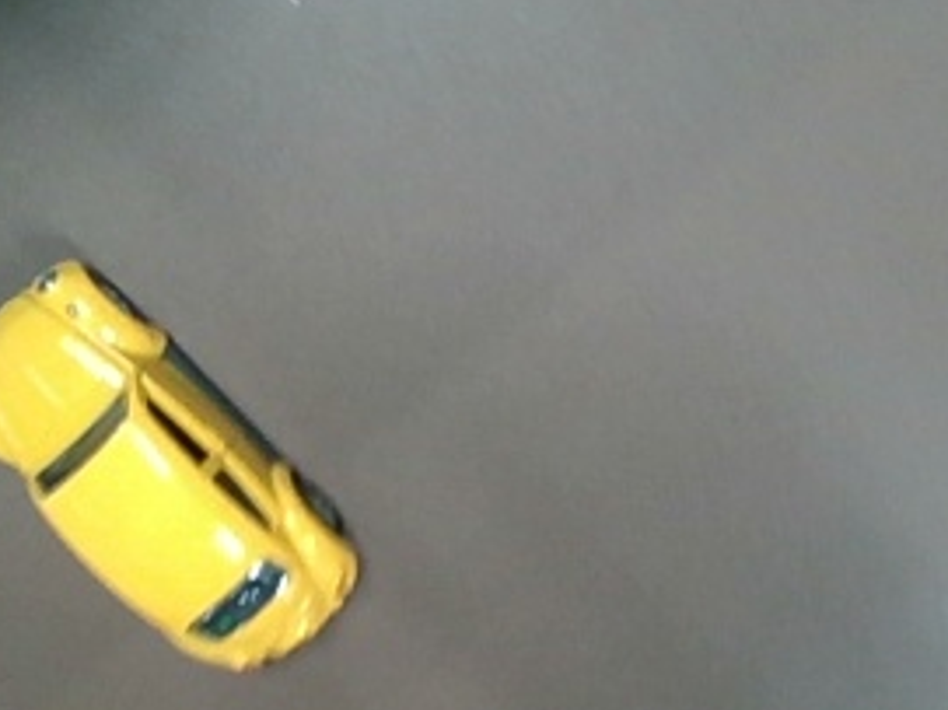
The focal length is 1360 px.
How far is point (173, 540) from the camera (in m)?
0.300
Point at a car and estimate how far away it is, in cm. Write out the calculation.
Location: (155, 512)
Edge pixels: (75, 552), (230, 401)
Span in the image = √((230 − 75)² + (552 − 401)²) = 216 px
Real span ≈ 5.1 cm
Distance from the camera = focal length × real span / span in the image = 1360 × 5.1 / 216 = 32.1 cm
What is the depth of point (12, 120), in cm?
31.6
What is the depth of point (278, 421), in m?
0.329
